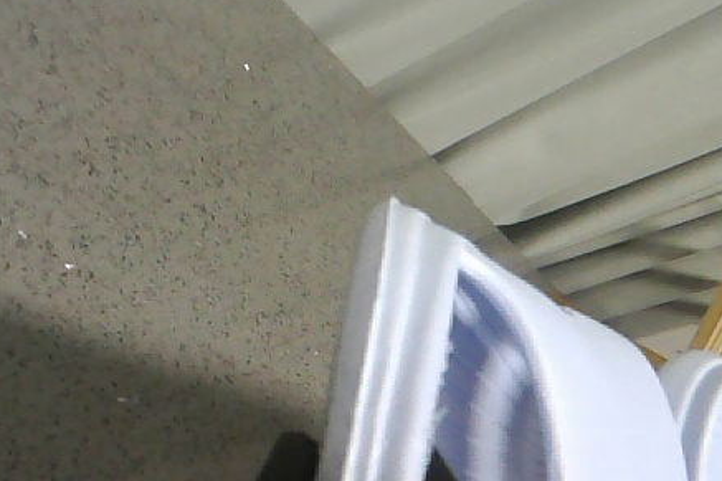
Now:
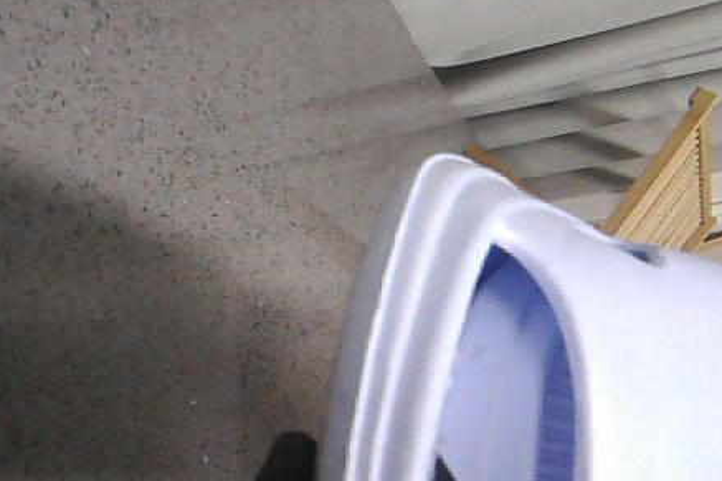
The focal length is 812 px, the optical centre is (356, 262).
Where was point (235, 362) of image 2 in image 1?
out of view
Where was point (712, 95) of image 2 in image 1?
out of view
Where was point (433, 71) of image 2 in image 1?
[499, 230]
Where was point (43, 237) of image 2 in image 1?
[173, 386]
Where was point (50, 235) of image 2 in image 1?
[178, 385]
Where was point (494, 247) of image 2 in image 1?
[471, 328]
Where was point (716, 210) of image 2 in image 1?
out of view
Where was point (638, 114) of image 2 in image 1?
[706, 245]
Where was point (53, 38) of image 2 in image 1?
[174, 238]
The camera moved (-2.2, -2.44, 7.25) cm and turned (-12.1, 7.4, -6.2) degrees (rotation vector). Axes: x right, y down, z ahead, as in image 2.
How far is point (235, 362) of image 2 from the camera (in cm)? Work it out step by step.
In image 1: out of view, so can't triangulate
Depth ≈ 40.5 cm
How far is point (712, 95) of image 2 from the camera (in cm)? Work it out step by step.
In image 1: out of view, so can't triangulate
Depth ≈ 85.1 cm
